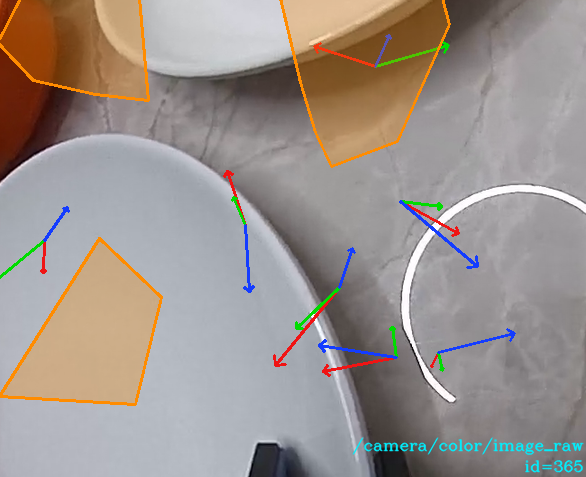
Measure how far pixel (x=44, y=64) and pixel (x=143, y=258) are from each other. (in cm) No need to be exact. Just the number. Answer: 10
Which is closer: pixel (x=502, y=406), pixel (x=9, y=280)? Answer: pixel (x=502, y=406)
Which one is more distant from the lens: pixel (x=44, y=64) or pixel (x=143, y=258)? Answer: pixel (x=44, y=64)
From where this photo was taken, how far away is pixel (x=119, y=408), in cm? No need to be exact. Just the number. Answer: 16
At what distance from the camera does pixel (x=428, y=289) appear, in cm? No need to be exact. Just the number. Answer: 13
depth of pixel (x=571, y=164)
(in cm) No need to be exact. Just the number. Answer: 11
